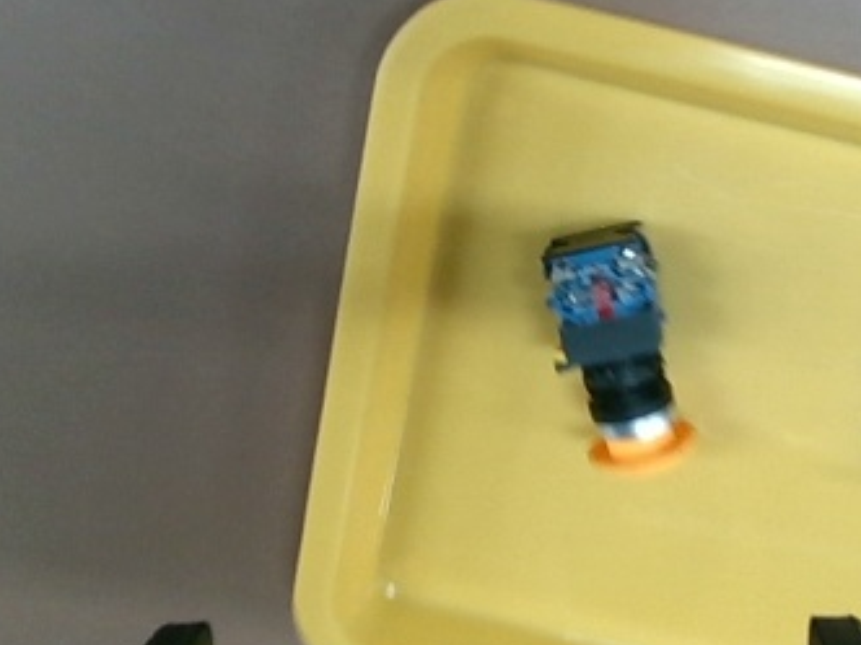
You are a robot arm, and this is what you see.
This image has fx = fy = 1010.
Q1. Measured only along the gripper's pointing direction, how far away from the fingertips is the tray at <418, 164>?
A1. 6.9 inches

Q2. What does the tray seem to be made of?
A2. Smooth, shiny plastic.

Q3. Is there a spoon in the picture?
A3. No, there is no spoon in the picture.

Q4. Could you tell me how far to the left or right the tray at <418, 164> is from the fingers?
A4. 1.6 inches to the left

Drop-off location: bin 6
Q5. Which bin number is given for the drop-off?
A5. The drop-off is bin 6.

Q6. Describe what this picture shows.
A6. A push-button switch with an orange cap and a blue and black body lies in a yellow tray on a grey surface.

